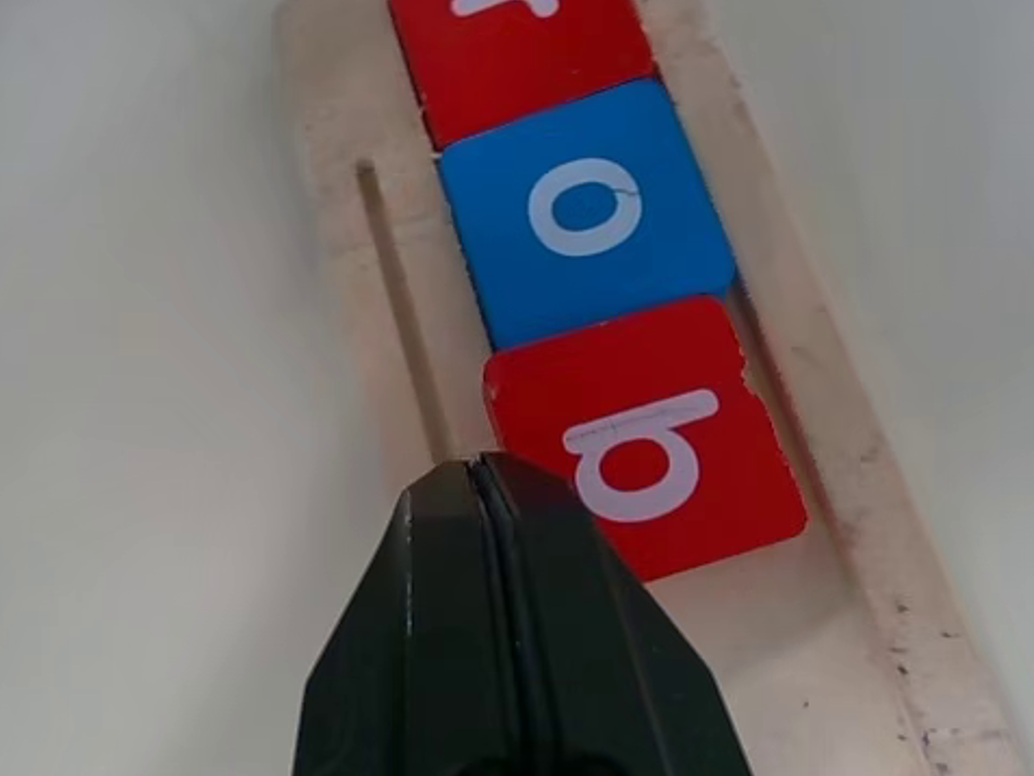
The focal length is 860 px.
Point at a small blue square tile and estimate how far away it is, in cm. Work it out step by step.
Position in the image: (586, 220)
Edges: (465, 253), (703, 180)
Span in pixels = sqrt((703 - 465)^2 + (253 - 180)^2) = 249 px
Physical span: about 3.3 cm
Distance from the camera = focal length * physical span / span in pixels = 860 * 3.3 / 249 = 11.4 cm
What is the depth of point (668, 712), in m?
0.061
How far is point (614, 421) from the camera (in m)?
0.104
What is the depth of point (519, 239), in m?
0.115
